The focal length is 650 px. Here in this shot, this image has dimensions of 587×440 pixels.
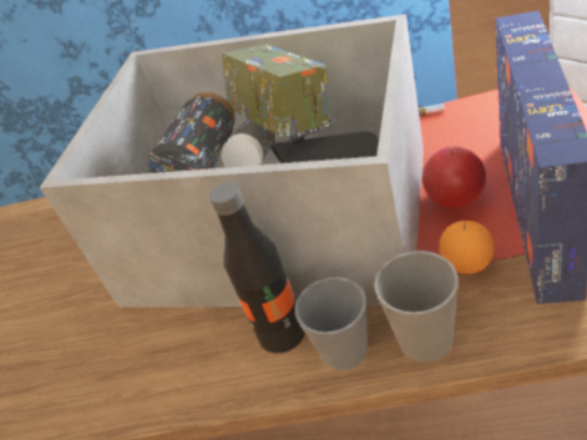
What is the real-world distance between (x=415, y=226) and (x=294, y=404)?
0.275 metres

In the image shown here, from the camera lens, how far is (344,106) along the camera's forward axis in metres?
0.934

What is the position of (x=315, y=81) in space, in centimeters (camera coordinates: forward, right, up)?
(76.8, 2.7, 16.5)

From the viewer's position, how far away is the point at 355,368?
72.6 cm

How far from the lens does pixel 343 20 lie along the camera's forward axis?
1.248 meters

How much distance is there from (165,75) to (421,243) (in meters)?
0.447

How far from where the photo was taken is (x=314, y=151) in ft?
2.790

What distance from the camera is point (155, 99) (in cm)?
98.5

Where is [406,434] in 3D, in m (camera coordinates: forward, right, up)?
(1.346, 0.236, -0.445)

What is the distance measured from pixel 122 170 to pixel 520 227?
530 mm

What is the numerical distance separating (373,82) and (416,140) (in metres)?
0.100

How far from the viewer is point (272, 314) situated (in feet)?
2.356

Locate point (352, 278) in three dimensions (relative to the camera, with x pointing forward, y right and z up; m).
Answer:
(0.753, 0.068, -0.068)

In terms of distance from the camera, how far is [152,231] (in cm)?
75.8

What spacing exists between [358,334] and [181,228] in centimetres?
23.5

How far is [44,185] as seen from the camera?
74.1cm

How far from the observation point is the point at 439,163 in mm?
829

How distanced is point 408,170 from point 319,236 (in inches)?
5.92
